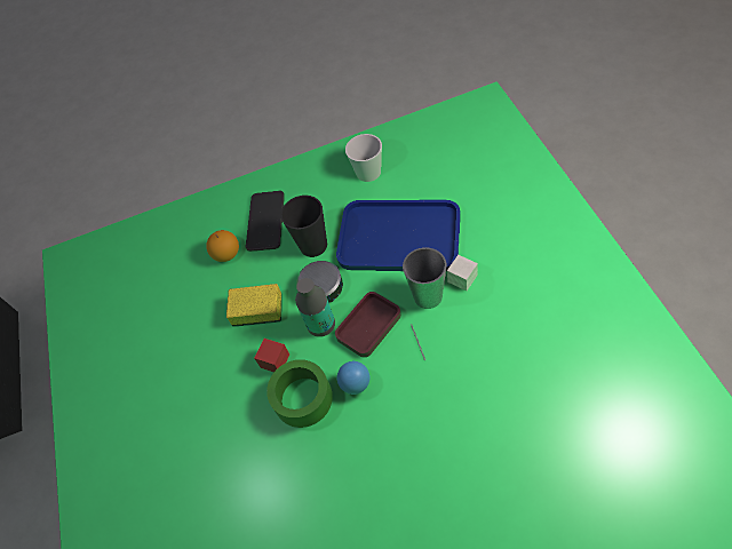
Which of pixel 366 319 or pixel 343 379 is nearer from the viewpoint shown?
pixel 343 379

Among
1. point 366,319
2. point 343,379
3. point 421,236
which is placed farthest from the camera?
point 421,236

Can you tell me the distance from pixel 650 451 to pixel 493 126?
2.411ft

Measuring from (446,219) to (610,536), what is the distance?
0.63m

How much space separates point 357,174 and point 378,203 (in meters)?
0.09

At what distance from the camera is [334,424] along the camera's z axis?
1102 millimetres

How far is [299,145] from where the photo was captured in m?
2.34

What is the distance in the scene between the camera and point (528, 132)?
1.40 metres

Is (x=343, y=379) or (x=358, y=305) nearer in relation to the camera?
(x=343, y=379)

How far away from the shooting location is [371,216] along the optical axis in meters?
1.33

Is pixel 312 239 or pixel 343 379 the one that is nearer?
pixel 343 379

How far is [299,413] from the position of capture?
107.0cm

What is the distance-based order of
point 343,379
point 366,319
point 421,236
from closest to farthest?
point 343,379 → point 366,319 → point 421,236

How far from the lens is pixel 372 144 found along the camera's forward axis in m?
1.37

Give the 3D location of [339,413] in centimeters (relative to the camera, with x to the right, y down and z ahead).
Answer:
(-4.6, 23.8, 111.2)

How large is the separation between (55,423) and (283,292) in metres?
0.49

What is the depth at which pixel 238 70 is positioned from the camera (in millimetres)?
2630

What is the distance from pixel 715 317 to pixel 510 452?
3.368 ft

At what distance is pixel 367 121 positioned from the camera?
7.741 feet

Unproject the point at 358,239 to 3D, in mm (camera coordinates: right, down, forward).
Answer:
(-15, -70, 1302)

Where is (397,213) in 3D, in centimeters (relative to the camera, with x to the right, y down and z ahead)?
(6.4, -12.4, 132.4)

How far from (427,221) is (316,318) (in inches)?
12.71

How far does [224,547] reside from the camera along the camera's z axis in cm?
101.6
